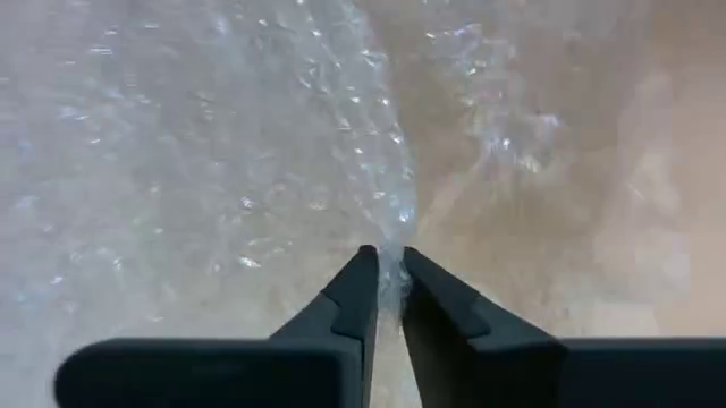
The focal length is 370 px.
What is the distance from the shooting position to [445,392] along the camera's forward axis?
0.217 ft

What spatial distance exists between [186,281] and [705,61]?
0.179 m

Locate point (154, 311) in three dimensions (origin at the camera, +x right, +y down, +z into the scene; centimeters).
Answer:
(-8.2, 4.1, 14.3)

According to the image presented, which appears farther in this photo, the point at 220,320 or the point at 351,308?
the point at 220,320

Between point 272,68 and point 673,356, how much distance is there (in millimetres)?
111

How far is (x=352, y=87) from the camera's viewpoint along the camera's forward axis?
0.113 m

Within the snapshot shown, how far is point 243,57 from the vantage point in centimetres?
11.1

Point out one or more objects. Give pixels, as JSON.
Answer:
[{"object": "bubble wrap", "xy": [391, 252]}]

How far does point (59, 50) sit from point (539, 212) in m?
0.160

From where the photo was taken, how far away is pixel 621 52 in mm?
102

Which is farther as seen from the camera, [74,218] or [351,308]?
[74,218]

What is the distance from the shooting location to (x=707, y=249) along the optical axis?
0.393 feet

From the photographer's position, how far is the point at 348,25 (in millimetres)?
108

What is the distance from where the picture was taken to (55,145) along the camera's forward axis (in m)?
0.124

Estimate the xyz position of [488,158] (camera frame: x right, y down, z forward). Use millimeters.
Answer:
(39, -15, 115)

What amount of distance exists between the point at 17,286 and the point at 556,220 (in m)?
0.203

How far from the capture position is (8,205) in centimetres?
13.1
